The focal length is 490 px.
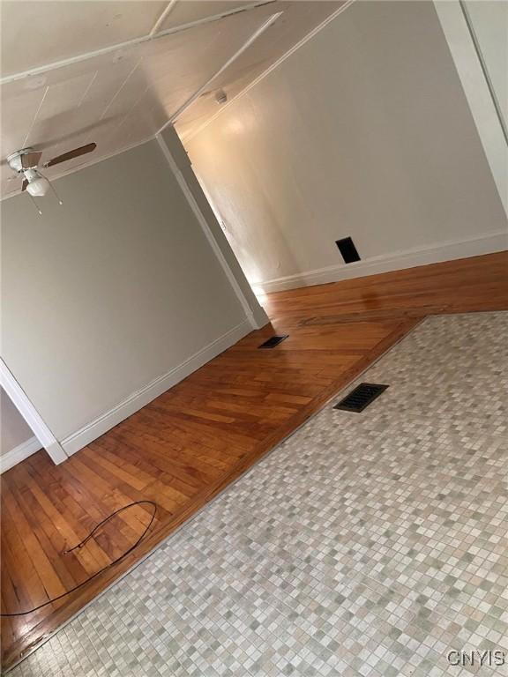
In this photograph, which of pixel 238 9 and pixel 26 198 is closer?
pixel 238 9

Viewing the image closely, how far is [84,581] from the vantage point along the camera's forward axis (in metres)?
2.41

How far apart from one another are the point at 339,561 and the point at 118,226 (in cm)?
372

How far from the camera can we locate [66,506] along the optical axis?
11.1 ft

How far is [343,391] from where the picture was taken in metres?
2.89

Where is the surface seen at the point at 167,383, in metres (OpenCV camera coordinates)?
(-0.86, 0.45, 4.79)

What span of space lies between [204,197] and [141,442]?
2.57 meters

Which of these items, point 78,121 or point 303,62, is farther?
point 303,62

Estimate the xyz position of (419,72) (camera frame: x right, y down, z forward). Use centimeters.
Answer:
(122, -195, 357)

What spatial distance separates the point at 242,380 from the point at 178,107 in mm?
2329

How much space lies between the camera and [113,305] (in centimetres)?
453

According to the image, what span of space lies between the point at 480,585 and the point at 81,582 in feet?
6.20

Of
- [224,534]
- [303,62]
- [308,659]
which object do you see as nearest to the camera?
[308,659]

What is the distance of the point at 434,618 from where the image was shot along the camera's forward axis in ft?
4.46

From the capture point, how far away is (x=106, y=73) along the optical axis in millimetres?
2447

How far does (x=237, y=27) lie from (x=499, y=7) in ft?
6.35

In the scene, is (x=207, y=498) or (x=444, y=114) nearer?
(x=207, y=498)

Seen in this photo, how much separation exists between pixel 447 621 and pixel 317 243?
178 inches

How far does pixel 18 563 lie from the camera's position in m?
2.91

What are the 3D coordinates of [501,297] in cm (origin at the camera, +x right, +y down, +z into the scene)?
(155, -26, 304)

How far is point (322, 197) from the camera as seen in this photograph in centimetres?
501

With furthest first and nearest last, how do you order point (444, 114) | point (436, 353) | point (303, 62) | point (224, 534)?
1. point (303, 62)
2. point (444, 114)
3. point (436, 353)
4. point (224, 534)

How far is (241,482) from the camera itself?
2.55 metres
